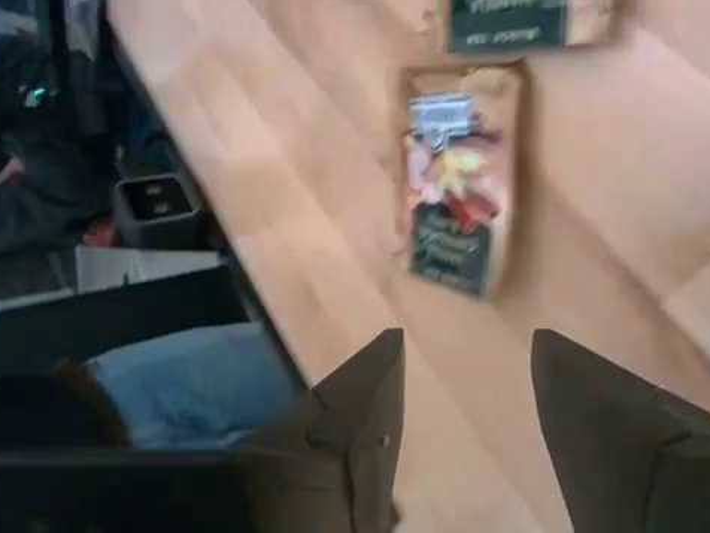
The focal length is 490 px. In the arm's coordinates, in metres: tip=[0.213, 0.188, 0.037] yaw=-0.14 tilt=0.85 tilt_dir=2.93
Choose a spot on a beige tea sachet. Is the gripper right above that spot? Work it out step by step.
Beige tea sachet: pixel (461, 175)
Going straight down, the gripper lands at: (586, 300)
Error right in the picture ≈ -0.045 m
Error up in the picture ≈ 0.031 m
Picture right, in the arm's axes = (cos(yaw), sin(yaw)) = (cos(-0.14), sin(-0.14)) = (0.990, -0.140)
Picture up, in the arm's axes = (-sin(yaw), cos(yaw)) = (0.140, 0.990)
Move = error right × picture right + error up × picture up = -0.045 × (0.990, -0.140) + 0.031 × (0.140, 0.990) = (-0.040, 0.037) m
New position = tip + move = (0.213, 0.188) + (-0.040, 0.037) = (0.173, 0.225) m
Length of the move = √((-0.040)² + 0.037²) = 0.054 m
Lined up (within 0.02 m)? 0.054 ≥ 0.02, so no
